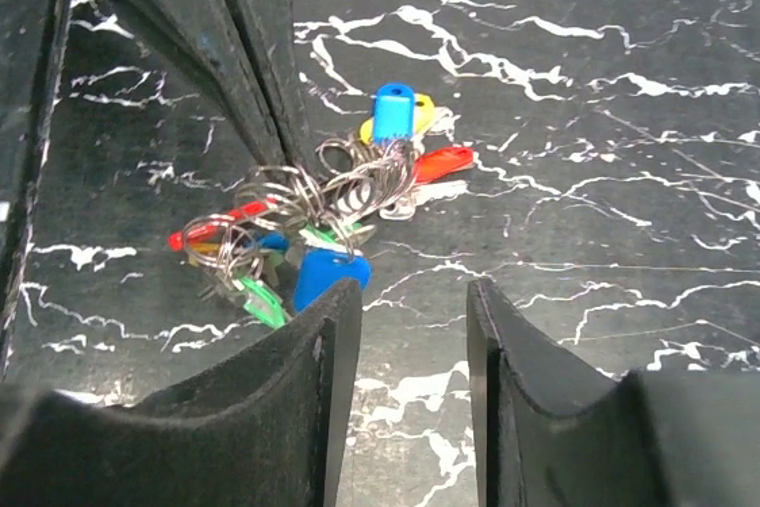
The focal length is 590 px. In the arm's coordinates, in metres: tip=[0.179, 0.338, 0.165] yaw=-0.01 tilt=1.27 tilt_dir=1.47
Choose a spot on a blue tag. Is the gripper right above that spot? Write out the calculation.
Blue tag: pixel (334, 261)
Going straight down, the gripper lands at: (338, 370)
Gap right in the picture: about -0.016 m
Gap up in the picture: about 0.018 m
Picture right, in the arm's axes = (cos(yaw), sin(yaw)) = (cos(-0.01), sin(-0.01)) = (1.000, -0.010)
Picture up, in the arm's axes = (-sin(yaw), cos(yaw)) = (0.010, 1.000)
Move = gap right * picture right + gap up * picture up = -0.016 * (1.000, -0.010) + 0.018 * (0.010, 1.000) = (-0.016, 0.018) m
Target = tip + move = (0.179, 0.338) + (-0.016, 0.018) = (0.163, 0.356) m
Distance to move = sqrt((-0.016)^2 + 0.018^2) = 0.024 m
Lined up (within 0.02 m)? 0.024 >= 0.02, so no
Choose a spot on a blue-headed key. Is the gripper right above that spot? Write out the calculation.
Blue-headed key: pixel (395, 103)
Going straight down, the gripper lands at: (338, 370)
Gap right in the picture: about 0.014 m
Gap up in the picture: about 0.120 m
Picture right, in the arm's axes = (cos(yaw), sin(yaw)) = (cos(-0.01), sin(-0.01)) = (1.000, -0.010)
Picture up, in the arm's axes = (-sin(yaw), cos(yaw)) = (0.010, 1.000)
Move = gap right * picture right + gap up * picture up = 0.014 * (1.000, -0.010) + 0.120 * (0.010, 1.000) = (0.015, 0.120) m
Target = tip + move = (0.179, 0.338) + (0.015, 0.120) = (0.194, 0.458) m
Distance to move = sqrt(0.015^2 + 0.120^2) = 0.121 m
Lined up (within 0.02 m)? 0.121 >= 0.02, so no
